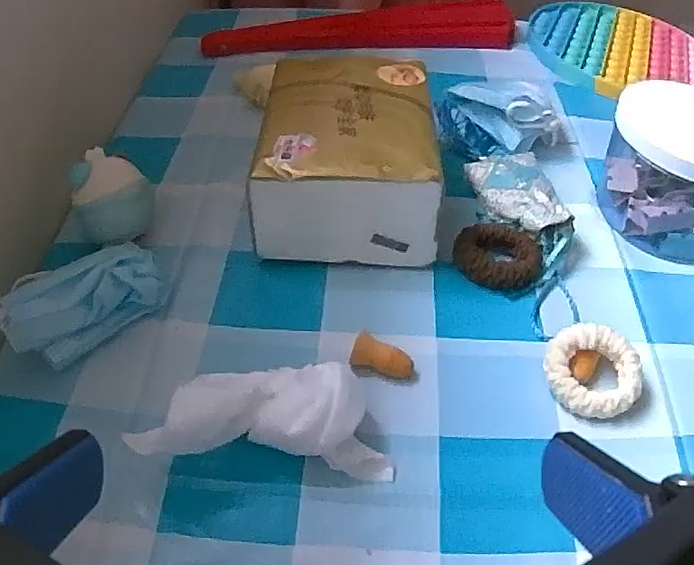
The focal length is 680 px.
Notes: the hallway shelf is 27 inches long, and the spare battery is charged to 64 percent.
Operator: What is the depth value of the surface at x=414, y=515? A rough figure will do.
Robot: 0.26 m.
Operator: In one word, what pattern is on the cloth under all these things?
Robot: Checked
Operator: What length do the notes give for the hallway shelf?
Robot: 27 inches
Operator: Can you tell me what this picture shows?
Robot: A gripper's blue-padded fingers reach over a checked cloth scattered with odds and ends, including a gold-topped box, a knotted white tissue, a blue face mask and ring-shaped hair ties.
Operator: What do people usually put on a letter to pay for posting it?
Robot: A postage stamp
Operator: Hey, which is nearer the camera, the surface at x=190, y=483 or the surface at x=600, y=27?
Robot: The surface at x=190, y=483.
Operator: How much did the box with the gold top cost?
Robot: The photo can't tell me what the box cost.
